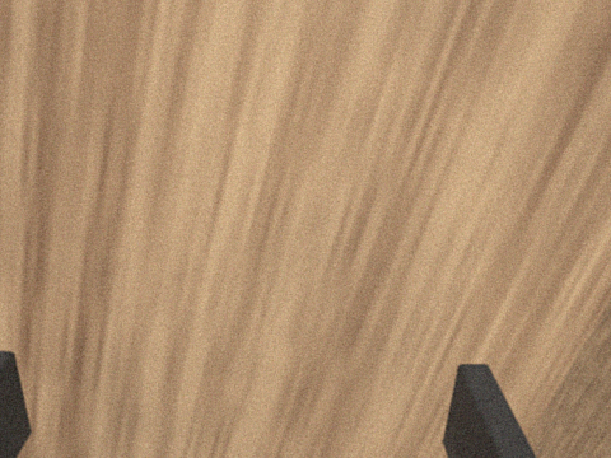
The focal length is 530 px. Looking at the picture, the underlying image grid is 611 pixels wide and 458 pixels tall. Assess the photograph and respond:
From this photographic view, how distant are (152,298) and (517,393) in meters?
0.116

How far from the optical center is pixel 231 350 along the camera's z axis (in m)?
0.158

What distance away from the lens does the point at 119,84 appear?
12.5 centimetres

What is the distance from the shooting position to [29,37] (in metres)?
0.121

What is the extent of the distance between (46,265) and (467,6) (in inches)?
4.97

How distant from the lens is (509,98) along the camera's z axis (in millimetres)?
128

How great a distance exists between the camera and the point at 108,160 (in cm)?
13.3

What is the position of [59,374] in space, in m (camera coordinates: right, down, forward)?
(-0.075, 0.044, 0.160)

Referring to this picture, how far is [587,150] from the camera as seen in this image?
0.134 m

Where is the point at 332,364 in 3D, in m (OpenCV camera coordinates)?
(0.008, 0.041, 0.160)

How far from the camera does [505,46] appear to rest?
12.3 cm

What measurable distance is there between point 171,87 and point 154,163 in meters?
0.020

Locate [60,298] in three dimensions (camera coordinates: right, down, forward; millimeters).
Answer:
(-70, 20, 149)

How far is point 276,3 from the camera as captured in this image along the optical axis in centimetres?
11.9

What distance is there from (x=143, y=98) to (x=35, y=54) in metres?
0.026

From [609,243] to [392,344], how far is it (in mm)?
66

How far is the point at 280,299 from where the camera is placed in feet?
0.494
